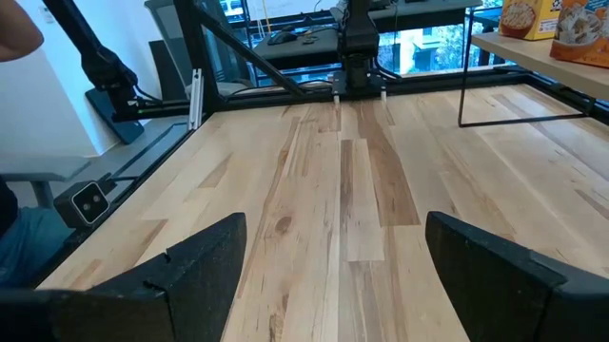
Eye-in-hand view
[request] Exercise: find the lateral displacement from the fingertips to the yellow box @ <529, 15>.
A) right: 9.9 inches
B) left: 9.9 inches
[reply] A
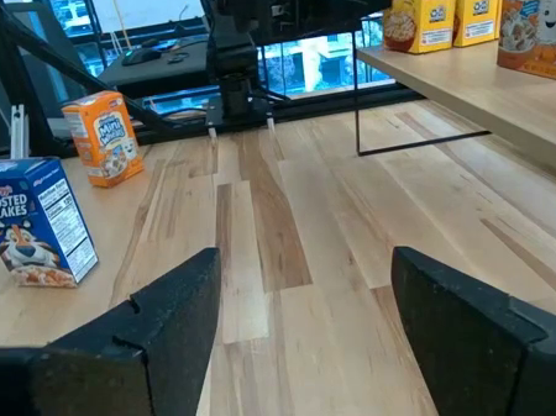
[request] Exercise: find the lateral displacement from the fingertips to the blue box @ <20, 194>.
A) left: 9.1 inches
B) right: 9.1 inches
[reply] A
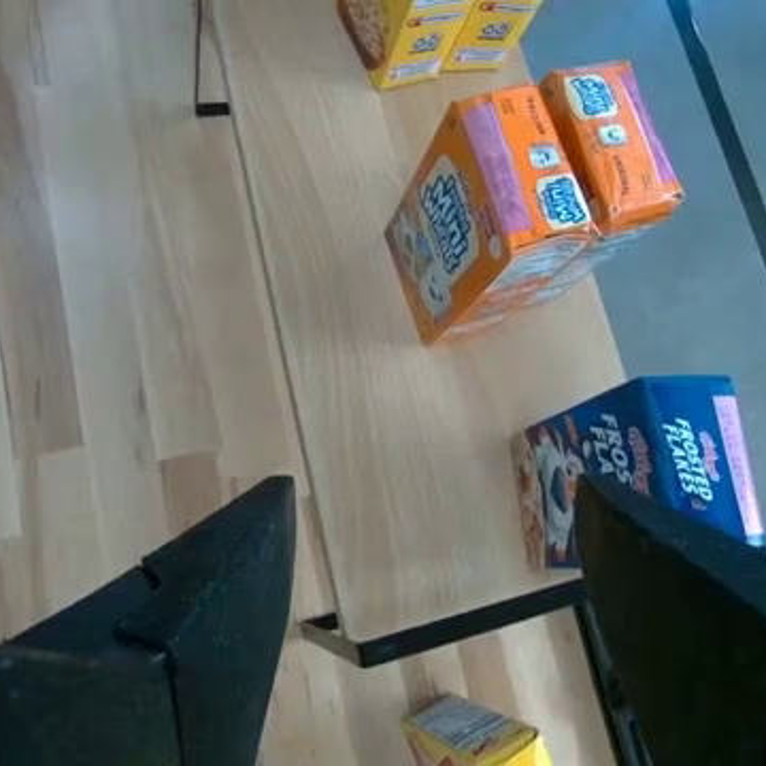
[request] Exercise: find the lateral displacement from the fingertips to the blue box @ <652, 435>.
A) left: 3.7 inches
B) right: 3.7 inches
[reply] B
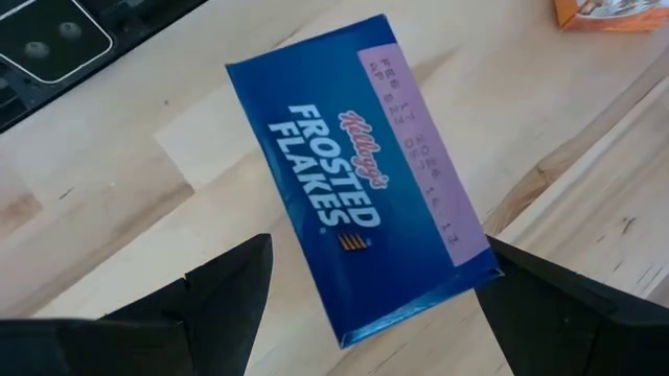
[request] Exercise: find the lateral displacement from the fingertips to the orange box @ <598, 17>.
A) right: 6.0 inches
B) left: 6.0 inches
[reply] A
